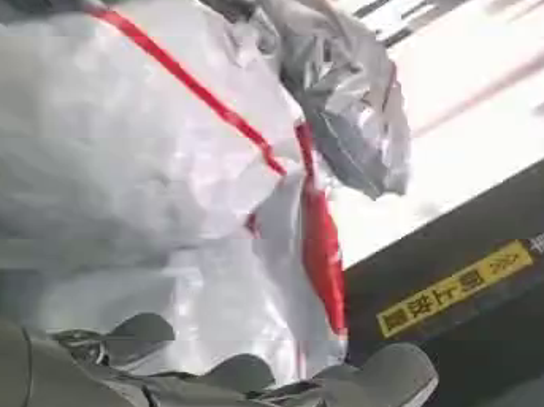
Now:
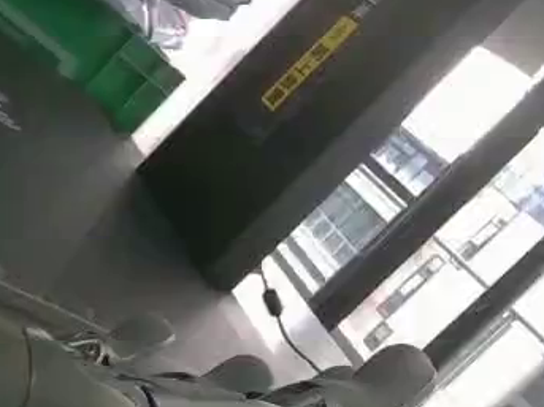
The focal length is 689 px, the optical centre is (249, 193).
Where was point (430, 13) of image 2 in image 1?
out of view
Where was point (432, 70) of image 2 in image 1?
out of view
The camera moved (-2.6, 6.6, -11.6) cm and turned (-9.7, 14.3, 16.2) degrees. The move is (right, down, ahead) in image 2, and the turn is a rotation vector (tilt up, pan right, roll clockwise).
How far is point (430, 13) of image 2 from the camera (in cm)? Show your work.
Match in image 1: out of view, so can't triangulate
Depth by eye ≈ 47.3 cm
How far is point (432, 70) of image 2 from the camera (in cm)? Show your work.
Match in image 1: out of view, so can't triangulate
Depth by eye ≈ 46.7 cm
